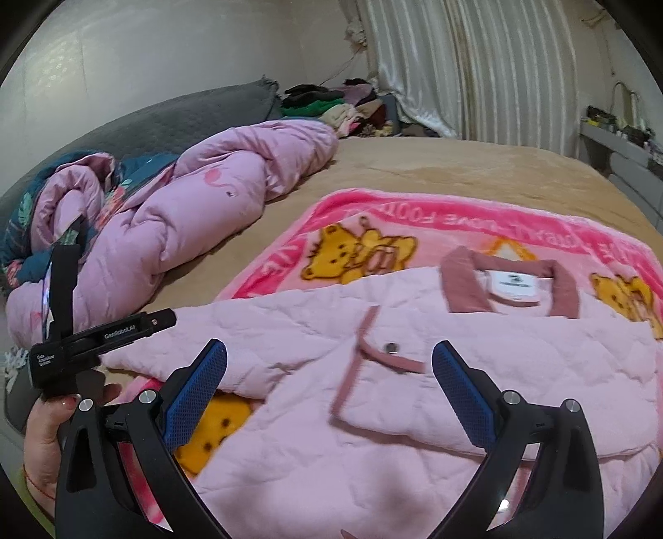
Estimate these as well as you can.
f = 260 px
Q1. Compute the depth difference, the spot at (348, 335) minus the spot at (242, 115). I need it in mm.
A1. -1038 mm

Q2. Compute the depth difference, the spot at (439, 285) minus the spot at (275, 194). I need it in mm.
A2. -478 mm

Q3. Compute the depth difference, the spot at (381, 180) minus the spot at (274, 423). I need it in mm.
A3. 586 mm

